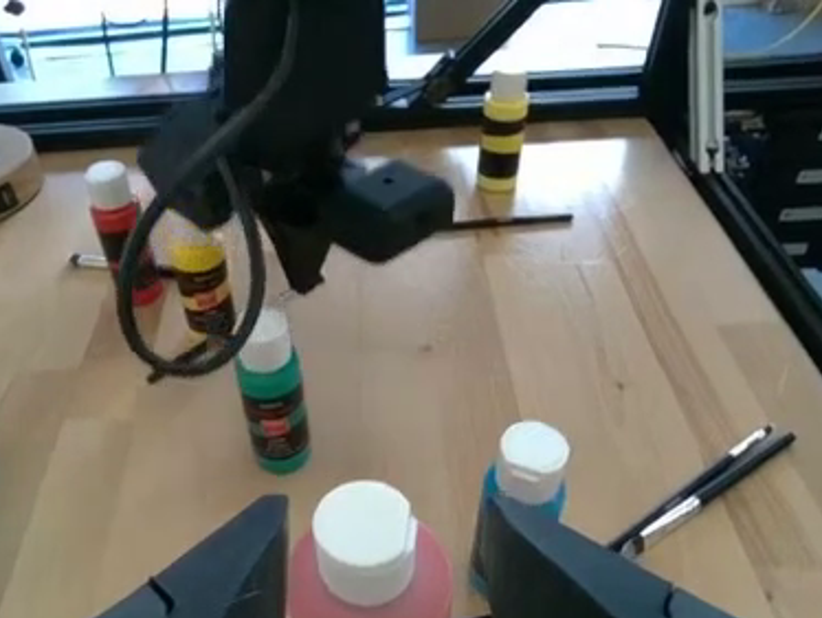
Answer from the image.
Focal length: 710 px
With x counting up from the image's left edge, would assigning the blue paint bottle at pixel 524,476's x to the pink bottle at pixel 372,579 by mistake give an x that is too small or too large? Too large
If the photo is trimmed a little at a time from the bottom, which of the pink bottle at pixel 372,579 or the blue paint bottle at pixel 524,476 gets cut off first? The pink bottle
False or true: from the camera, it is false that the blue paint bottle at pixel 524,476 is right of the pink bottle at pixel 372,579? False
If the items were listed from top to bottom as they appear in the image, would the pink bottle at pixel 372,579 come after the blue paint bottle at pixel 524,476? Yes
For which would a laser rangefinder at the camera measure a shorter light flight time: the pink bottle at pixel 372,579 or the blue paint bottle at pixel 524,476? The pink bottle
